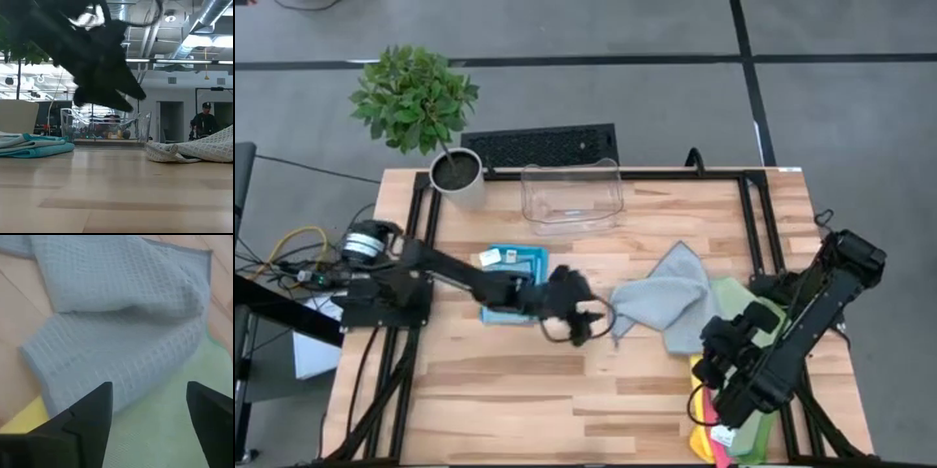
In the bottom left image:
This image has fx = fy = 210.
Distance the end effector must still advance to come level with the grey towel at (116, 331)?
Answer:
Along the gripper's pointing direction, the grey towel at (116, 331) lies ahead of the fingertips by 13.3 cm.
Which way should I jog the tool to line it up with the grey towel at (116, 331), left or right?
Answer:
With the gripper as reference, the grey towel at (116, 331) sits to the left.
